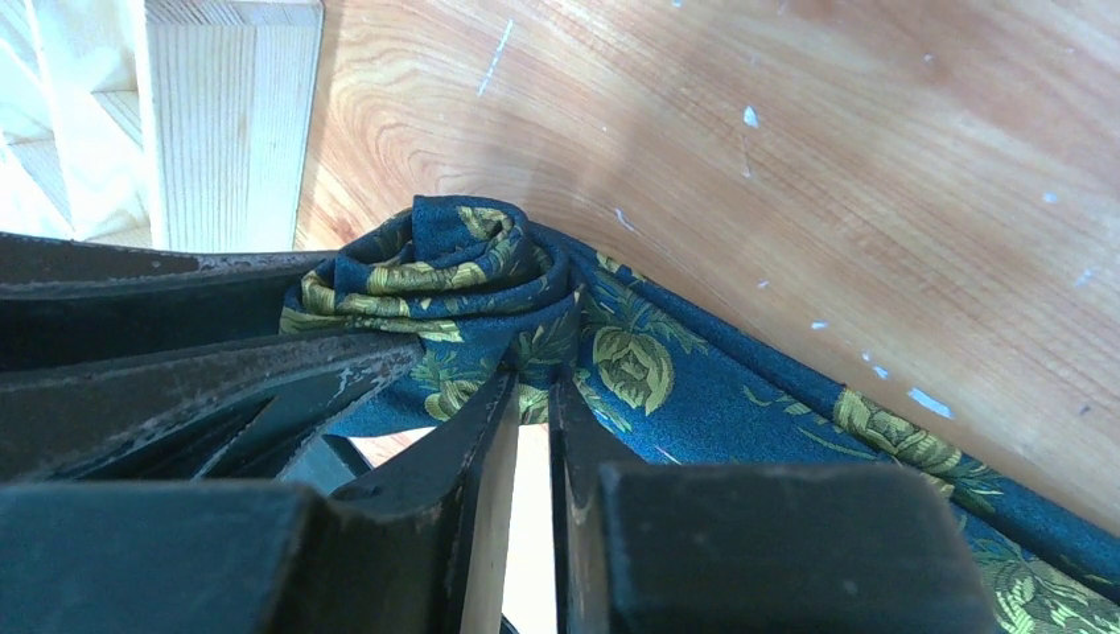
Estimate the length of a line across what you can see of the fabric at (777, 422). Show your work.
Actual span: about 15.6 cm
Opposite edges: (301, 283), (1054, 504)
Span in pixels = sqrt((1054 - 301)^2 + (504 - 283)^2) = 785 px
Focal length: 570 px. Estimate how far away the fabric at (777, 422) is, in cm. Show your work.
Depth = focal length * actual span / span in pixels = 570 * 15.6 / 785 = 11.3 cm
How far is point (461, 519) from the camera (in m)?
0.074
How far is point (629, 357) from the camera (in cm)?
14.8
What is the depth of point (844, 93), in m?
0.106
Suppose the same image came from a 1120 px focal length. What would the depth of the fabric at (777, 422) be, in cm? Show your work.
Depth = focal length * actual span / span in pixels = 1120 * 15.6 / 785 = 22.3 cm
